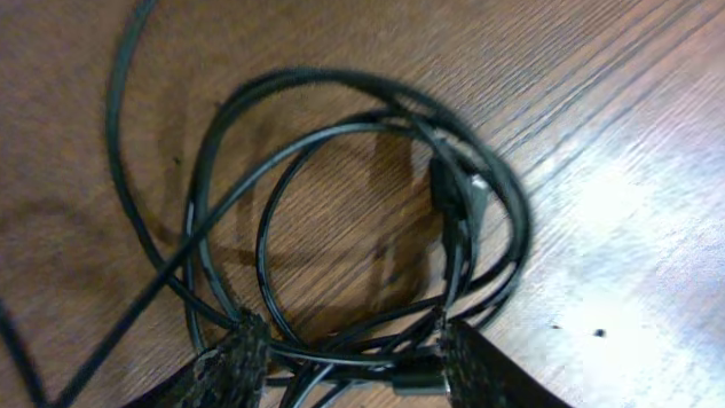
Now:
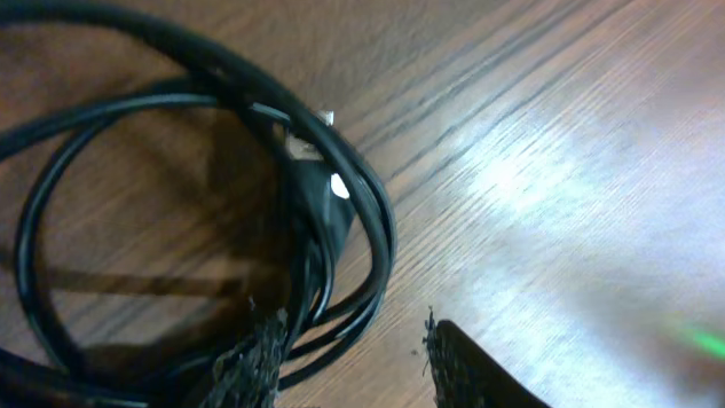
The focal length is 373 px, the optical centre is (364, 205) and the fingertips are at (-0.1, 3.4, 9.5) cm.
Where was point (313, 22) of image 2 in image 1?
[458, 67]
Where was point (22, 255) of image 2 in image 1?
[260, 252]
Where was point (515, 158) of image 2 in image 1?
[624, 157]
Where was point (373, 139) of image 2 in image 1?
[506, 147]
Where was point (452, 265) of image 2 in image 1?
[580, 249]
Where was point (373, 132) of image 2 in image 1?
[506, 142]
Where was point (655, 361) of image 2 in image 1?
out of view
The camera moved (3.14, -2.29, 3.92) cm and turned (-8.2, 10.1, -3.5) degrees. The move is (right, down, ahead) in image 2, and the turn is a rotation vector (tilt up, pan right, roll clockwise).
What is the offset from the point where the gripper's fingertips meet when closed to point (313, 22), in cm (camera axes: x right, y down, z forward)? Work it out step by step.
Same point in image 1: (458, 67)
Lens distortion: small
Corrected for the turn = (458, 67) rotated by (8.2, -10.1, 3.5) degrees = (404, 12)
Shift in x = 404 - 313 = 91 px
Pixels from centre = 404 - 364 = 40 px
Depth = (focal length * move right - pixels from centre * move ahead) / shift = (373 * 3.14 - 40 * 3.92) / 91 = (1171.22 - 156.8) / 91 = 1014.42 / 91 = 11.1 cm
Right of the camera = (x - centre x) * depth / focal length = (313 - 364) * 11.1 / 373 = -1.5 cm
Down from the camera = (y - centre y) * depth / focal length = (22 - 205) * 11.1 / 373 = -5.4 cm
Offset = (right, down, depth) - fingertips = (-1.5, -5.4, 11.1) - (-0.1, 3.4, 9.5) = (-1.4, -8.8, 1.6) cm
Is that point where the fingertips would close? no
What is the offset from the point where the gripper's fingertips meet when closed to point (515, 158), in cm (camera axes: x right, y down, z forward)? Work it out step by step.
Same point in image 1: (624, 157)
Lens distortion: small
Corrected for the turn = (624, 157) rotated by (8.2, -10.1, 3.5) degrees = (545, 122)
Shift in y = 122 - 158 = -36 px
Pixels from centre = 122 - 205 = -83 px
Depth = (focal length * move down - pixels from centre * move ahead) / shift = (373 * (-2.29) - (-83) * 3.92) / (-36) = (-854.17 - (-325.36)) / (-36) = -528.81 / (-36) = 14.7 cm
Right of the camera = (x - centre x) * depth / focal length = (515 - 364) * 14.7 / 373 = 6.0 cm
Down from the camera = (y - centre y) * depth / focal length = (158 - 205) * 14.7 / 373 = -1.9 cm
Offset = (right, down, depth) - fingertips = (6.0, -1.9, 14.7) - (-0.1, 3.4, 9.5) = (6.1, -5.3, 5.2) cm
Is that point where the fingertips would close? no
